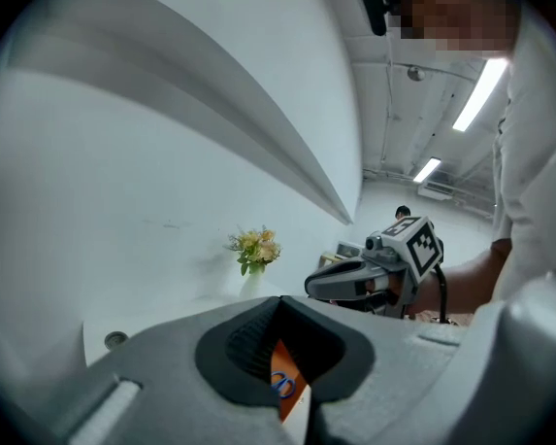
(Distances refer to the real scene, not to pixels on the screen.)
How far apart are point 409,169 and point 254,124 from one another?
4.480 metres

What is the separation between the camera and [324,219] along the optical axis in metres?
1.747

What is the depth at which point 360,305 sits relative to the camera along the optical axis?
0.568ft

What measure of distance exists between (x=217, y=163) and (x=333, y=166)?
87.7cm

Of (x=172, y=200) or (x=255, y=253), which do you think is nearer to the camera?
(x=172, y=200)

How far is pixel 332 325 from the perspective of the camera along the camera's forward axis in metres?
0.063

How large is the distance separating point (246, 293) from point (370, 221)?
4.523 m

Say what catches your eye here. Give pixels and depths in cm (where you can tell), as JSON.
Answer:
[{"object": "box", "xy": [282, 357], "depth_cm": 32.5}, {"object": "scissors", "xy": [282, 388]}]

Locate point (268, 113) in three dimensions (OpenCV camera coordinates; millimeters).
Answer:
(-35, -380, 443)

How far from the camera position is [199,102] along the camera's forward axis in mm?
338

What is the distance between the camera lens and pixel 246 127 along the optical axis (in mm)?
514

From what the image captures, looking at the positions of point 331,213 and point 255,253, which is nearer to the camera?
point 255,253

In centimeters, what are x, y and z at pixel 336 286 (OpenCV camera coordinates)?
(7.1, 7.8, 16.3)

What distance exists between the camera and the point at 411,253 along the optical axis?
0.478 feet

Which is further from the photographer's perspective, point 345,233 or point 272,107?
point 345,233

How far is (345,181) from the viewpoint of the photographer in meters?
1.594

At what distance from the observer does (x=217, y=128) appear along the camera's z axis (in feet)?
1.373

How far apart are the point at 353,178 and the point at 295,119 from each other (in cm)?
210.2
